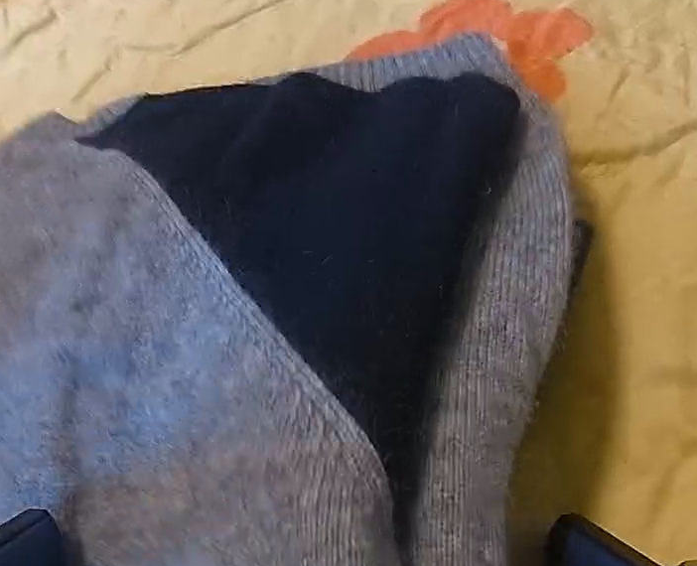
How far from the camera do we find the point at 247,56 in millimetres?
325

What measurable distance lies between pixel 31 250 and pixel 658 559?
0.17m

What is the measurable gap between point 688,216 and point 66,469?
6.59 inches

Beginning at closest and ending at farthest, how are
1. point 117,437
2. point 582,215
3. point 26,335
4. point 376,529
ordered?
point 376,529
point 117,437
point 26,335
point 582,215

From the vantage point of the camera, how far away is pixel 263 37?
33.1cm

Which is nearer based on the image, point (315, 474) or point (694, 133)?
point (315, 474)

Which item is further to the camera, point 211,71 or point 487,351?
point 211,71

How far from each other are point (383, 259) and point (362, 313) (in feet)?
0.04

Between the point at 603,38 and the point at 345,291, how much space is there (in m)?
0.17

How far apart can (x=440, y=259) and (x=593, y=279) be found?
5.9cm

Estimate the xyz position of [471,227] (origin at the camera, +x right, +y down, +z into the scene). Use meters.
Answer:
(0.025, -0.012, 0.152)

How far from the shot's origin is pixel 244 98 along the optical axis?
0.732 ft

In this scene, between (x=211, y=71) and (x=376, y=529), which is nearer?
(x=376, y=529)

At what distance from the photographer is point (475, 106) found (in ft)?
0.56

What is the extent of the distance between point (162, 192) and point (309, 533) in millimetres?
107

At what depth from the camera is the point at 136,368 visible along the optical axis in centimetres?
14.2

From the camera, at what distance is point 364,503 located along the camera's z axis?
115 millimetres

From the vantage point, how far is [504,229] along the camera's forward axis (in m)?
0.15

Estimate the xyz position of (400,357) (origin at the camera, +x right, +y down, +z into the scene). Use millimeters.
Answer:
(9, 13, 133)

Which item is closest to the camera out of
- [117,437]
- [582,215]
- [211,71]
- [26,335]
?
[117,437]

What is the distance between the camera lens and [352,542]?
0.364ft

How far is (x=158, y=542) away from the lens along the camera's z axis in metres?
0.12

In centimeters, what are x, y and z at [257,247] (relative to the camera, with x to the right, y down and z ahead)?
(-1.9, -0.8, 15.7)
